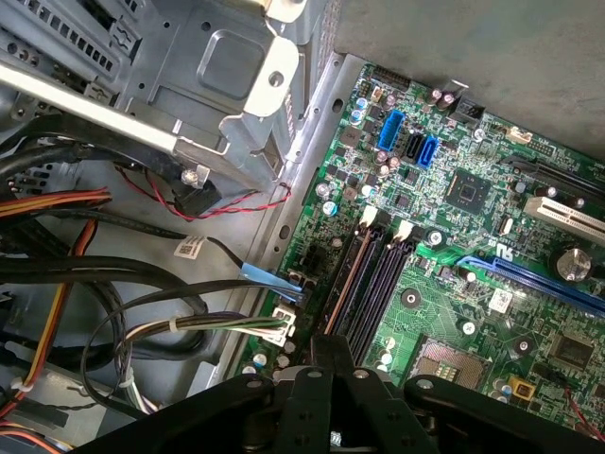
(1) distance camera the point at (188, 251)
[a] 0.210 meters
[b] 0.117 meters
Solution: a
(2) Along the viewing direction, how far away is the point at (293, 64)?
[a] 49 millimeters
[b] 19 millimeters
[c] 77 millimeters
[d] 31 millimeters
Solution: c
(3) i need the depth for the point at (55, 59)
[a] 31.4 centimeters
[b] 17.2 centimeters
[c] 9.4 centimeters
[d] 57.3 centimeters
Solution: b
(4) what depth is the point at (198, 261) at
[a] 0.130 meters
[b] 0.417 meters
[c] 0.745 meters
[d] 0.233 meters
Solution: d
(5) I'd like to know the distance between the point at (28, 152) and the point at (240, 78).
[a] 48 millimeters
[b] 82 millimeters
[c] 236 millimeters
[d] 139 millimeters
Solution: d
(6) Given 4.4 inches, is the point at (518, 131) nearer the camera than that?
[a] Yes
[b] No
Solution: b
